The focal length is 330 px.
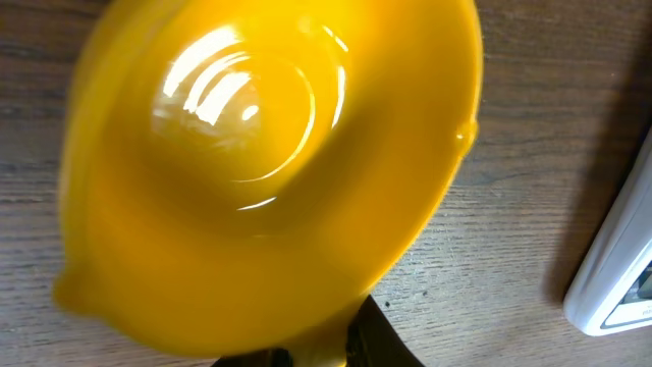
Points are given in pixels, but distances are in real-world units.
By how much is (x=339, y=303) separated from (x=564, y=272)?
11.6 centimetres

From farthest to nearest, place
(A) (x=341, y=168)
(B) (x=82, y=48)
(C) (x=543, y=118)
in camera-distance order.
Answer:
(C) (x=543, y=118), (A) (x=341, y=168), (B) (x=82, y=48)

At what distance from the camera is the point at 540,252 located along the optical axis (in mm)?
128

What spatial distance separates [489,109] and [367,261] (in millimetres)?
58

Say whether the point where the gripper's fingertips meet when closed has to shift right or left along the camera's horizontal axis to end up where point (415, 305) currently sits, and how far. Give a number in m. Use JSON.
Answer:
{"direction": "right", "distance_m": 0.032}

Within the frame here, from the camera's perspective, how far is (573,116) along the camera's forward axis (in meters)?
0.11

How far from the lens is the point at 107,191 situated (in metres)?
0.07

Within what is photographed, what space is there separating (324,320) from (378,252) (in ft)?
0.07

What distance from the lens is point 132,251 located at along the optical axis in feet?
0.24

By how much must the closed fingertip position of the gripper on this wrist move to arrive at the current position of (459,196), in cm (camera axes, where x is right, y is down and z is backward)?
(4.3, -3.0, -1.0)

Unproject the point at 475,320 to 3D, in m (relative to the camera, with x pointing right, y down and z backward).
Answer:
(0.059, 0.054, -0.130)

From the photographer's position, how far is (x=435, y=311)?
12.0cm

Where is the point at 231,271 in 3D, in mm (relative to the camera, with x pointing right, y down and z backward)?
(-22, 21, -78)

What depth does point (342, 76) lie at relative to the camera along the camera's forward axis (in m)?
0.08

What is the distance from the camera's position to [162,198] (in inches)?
2.96

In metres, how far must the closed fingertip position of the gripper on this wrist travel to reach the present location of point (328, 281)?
0.02

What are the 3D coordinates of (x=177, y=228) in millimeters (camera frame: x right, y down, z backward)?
(-35, 11, -77)

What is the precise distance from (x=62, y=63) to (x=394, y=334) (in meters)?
0.08

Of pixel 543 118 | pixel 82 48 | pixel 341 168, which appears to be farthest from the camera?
pixel 543 118

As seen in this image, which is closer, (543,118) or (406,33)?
(406,33)

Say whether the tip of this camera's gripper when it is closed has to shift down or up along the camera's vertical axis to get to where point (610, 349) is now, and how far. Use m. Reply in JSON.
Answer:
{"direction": "down", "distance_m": 0.056}

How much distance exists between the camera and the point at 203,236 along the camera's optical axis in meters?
0.08

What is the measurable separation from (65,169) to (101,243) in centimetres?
1.7

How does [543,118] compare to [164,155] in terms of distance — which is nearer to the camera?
[164,155]

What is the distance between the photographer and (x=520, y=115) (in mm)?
102

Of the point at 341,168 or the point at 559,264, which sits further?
the point at 559,264

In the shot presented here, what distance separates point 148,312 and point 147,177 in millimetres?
30
